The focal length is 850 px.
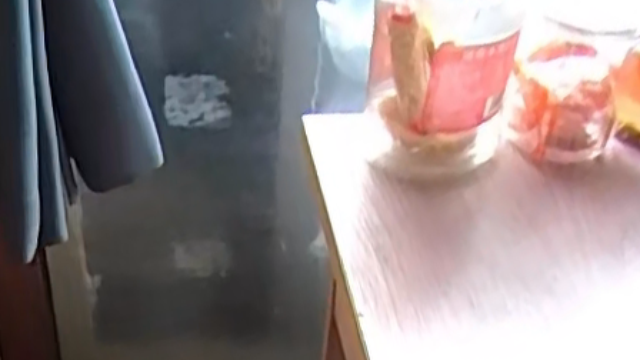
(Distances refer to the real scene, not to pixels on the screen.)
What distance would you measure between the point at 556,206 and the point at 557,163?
0.054 m

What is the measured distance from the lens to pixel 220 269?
1.406 m

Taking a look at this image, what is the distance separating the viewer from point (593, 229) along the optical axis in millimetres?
590

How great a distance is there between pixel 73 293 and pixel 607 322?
1.031 meters

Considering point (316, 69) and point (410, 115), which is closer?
point (410, 115)

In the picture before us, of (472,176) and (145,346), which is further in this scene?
(145,346)

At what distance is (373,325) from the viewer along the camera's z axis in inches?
19.47

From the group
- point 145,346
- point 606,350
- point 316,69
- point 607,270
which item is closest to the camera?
point 606,350

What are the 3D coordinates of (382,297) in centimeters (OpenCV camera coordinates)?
(3.7, 7.0, 50.8)

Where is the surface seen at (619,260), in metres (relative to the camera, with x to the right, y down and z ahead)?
(0.194, 0.052, 0.564)

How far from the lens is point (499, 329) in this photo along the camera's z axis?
20.01 inches

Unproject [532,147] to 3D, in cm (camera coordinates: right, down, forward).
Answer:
(15.9, -2.4, 64.7)

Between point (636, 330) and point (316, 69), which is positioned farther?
point (316, 69)

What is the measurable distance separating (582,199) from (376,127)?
157mm

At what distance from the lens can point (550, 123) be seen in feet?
2.041

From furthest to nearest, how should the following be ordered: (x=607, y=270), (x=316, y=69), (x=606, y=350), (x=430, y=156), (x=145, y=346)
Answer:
(x=145, y=346) > (x=316, y=69) > (x=430, y=156) > (x=607, y=270) > (x=606, y=350)

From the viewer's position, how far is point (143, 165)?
0.753 metres

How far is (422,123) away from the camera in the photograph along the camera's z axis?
592 mm

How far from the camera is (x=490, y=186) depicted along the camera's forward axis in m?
0.619

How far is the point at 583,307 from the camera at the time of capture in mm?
525

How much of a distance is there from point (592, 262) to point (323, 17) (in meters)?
0.531

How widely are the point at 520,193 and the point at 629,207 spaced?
0.260 feet

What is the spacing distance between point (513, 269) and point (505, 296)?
0.028 metres
